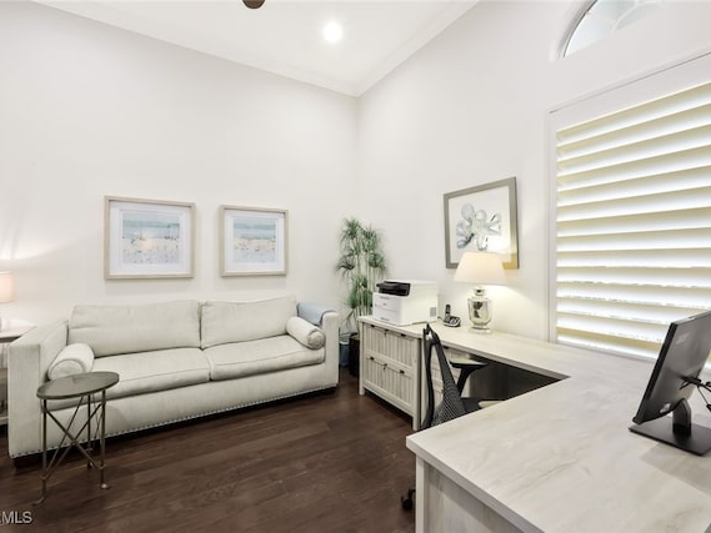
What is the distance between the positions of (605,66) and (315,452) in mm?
2974

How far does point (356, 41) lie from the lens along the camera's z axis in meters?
3.41

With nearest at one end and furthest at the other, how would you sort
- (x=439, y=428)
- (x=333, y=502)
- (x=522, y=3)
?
(x=439, y=428)
(x=333, y=502)
(x=522, y=3)

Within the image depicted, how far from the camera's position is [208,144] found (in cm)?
345

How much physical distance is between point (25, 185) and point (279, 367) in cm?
257

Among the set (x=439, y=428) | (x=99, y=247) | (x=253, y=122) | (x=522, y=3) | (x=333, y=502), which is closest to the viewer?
(x=439, y=428)

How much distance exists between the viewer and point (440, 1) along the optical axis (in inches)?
115

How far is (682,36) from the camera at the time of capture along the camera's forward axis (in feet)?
5.70

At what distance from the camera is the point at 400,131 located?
12.1ft

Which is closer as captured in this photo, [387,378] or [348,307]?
[387,378]

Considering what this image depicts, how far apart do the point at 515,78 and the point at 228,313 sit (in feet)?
10.2

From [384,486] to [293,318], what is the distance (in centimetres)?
187

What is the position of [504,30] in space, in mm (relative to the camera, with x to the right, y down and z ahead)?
(1121, -1789, 2613)

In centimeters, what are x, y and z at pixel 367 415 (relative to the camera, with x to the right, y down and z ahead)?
(10, 122, 280)

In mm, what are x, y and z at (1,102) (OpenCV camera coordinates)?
(-2830, -1309, 2643)

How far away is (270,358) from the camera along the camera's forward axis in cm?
287

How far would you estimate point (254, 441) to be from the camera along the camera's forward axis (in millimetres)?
2385

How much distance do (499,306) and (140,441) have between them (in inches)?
110

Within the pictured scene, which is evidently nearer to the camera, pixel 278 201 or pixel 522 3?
pixel 522 3

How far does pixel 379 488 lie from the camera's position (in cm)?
191

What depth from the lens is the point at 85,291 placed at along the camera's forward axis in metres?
2.93

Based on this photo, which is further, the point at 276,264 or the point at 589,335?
the point at 276,264

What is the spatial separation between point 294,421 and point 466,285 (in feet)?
5.91
